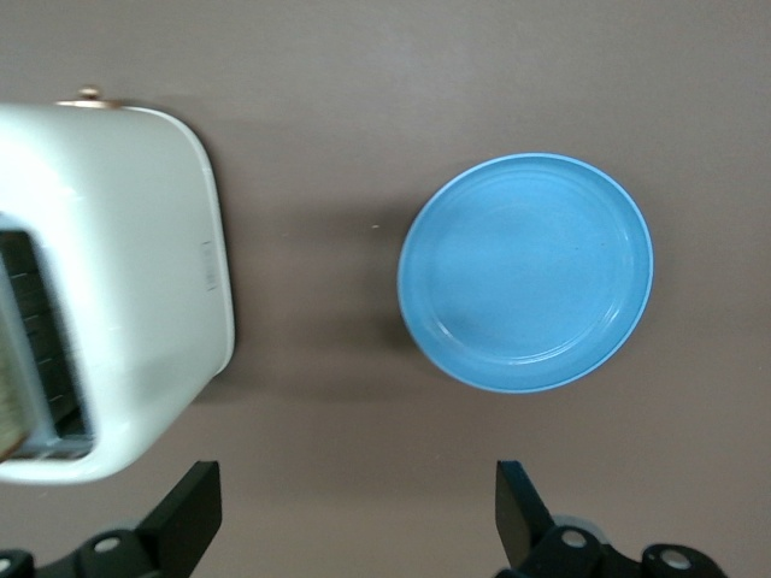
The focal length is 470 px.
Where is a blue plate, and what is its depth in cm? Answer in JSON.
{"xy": [527, 270], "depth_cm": 38.7}
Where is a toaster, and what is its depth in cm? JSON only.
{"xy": [110, 277], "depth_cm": 25.2}
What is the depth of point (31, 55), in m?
0.357
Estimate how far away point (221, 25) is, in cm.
34.4
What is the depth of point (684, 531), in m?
0.470
